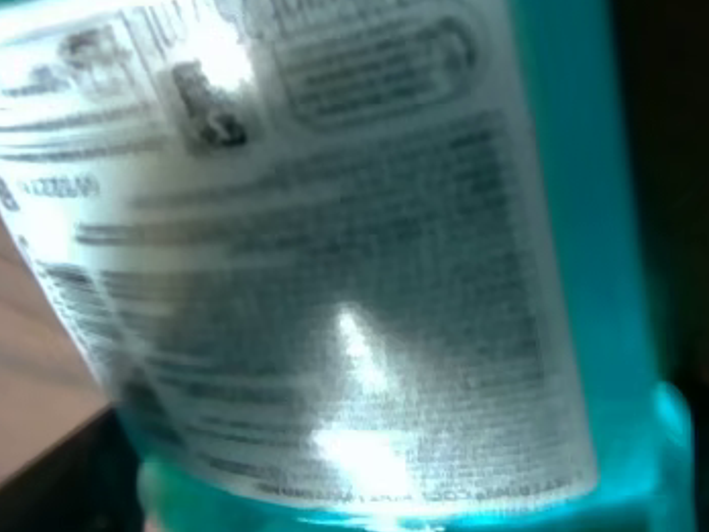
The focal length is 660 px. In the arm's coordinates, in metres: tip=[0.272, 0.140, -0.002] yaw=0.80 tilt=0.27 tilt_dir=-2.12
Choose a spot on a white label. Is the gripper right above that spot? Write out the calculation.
White label: at (239, 119)
Going straight down, the gripper lands at: (397, 449)
Error right in the picture ≈ -0.011 m
Error up in the picture ≈ 0.054 m
Picture right, in the arm's axes = (cos(yaw), sin(yaw)) = (cos(0.80), sin(0.80)) = (0.697, 0.717)
Picture up, in the arm's axes = (-sin(yaw), cos(yaw)) = (-0.717, 0.697)
Move = error right · picture right + error up · picture up = -0.011 · (0.697, 0.717) + 0.054 · (-0.717, 0.697) = (-0.046, 0.030) m
Target = tip + move = (0.272, 0.140) + (-0.046, 0.030) = (0.226, 0.170) m
Length of the move = √((-0.046)² + 0.030²) = 0.055 m
Lined up (within 0.02 m)? 0.055 ≥ 0.02, so no
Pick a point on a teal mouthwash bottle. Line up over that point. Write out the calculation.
Teal mouthwash bottle: at (263, 56)
Going straight down, the gripper lands at: (397, 449)
Error right in the picture ≈ -0.008 m
Error up in the picture ≈ 0.060 m
Picture right, in the arm's axes = (cos(yaw), sin(yaw)) = (cos(0.80), sin(0.80)) = (0.697, 0.717)
Picture up, in the arm's axes = (-sin(yaw), cos(yaw)) = (-0.717, 0.697)
Move = error right · picture right + error up · picture up = -0.008 · (0.697, 0.717) + 0.060 · (-0.717, 0.697) = (-0.049, 0.036) m
Target = tip + move = (0.272, 0.140) + (-0.049, 0.036) = (0.223, 0.176) m
Length of the move = √((-0.049)² + 0.036²) = 0.061 m
Lined up to begin with (within 0.02 m)? 0.061 ≥ 0.02, so no
